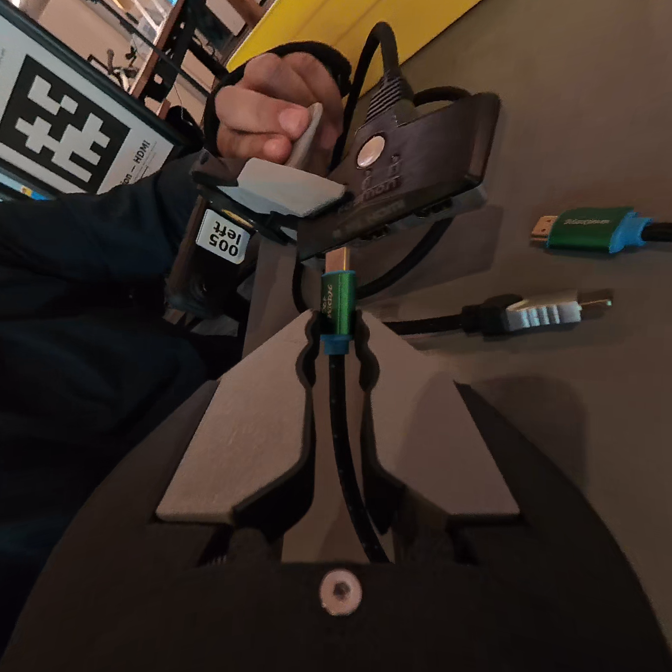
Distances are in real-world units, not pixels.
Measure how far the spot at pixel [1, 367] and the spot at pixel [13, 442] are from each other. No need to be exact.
Approximately 8 centimeters
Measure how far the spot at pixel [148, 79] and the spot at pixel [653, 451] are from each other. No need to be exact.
Approximately 234 centimeters
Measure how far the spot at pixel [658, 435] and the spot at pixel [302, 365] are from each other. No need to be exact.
Approximately 12 centimeters
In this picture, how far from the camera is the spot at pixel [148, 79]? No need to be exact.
Approximately 179 centimeters
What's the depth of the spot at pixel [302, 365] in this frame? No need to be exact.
Approximately 10 centimeters
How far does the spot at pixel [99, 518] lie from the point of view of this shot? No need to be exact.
Approximately 6 centimeters
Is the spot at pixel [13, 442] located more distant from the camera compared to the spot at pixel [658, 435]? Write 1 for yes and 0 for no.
1
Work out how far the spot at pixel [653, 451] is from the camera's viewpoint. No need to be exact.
Approximately 12 centimeters
